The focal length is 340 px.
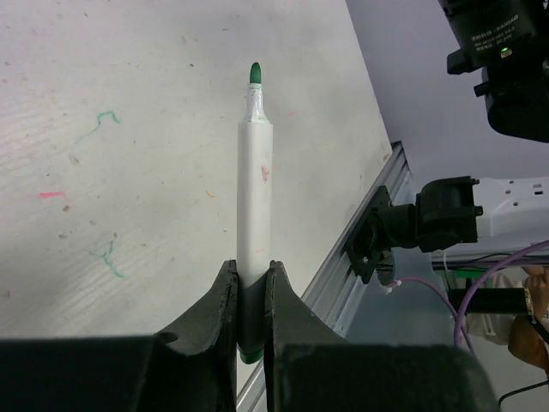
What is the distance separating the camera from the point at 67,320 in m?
0.18

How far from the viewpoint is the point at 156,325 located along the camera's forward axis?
0.720ft

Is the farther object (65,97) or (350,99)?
(350,99)

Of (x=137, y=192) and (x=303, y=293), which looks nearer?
(x=137, y=192)

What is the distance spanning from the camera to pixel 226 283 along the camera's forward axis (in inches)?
4.22

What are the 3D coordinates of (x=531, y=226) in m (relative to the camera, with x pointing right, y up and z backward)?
(0.296, -0.021, -0.389)

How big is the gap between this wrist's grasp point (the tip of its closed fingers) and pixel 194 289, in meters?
0.12

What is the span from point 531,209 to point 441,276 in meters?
0.53

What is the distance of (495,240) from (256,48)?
2.172ft

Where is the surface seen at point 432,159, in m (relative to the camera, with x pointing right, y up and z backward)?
(0.334, 0.108, -0.727)

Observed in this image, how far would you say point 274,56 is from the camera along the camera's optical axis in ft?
1.26

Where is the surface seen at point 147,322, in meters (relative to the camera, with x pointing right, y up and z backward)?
(-0.085, -0.073, -0.215)

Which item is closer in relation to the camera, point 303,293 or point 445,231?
point 303,293

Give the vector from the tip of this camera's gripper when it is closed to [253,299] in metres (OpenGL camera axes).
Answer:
(0.001, -0.001, 0.054)

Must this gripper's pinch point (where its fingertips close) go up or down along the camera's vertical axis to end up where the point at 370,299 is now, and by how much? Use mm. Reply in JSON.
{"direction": "down", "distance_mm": 108}

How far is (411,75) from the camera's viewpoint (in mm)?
663

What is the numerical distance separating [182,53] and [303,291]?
10.10 inches

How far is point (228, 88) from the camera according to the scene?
0.31m

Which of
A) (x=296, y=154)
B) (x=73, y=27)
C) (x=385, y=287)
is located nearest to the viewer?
(x=73, y=27)

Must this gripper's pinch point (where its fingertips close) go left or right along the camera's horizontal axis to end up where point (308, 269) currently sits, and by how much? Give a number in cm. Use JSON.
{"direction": "right", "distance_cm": 4.0}

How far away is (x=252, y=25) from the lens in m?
0.36

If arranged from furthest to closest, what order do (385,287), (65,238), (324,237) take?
(385,287)
(324,237)
(65,238)

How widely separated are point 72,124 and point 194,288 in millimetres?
135

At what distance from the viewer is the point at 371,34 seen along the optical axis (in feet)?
2.16

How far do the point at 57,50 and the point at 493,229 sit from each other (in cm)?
46.0

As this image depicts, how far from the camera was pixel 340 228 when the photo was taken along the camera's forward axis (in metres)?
0.46

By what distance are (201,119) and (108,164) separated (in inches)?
3.66
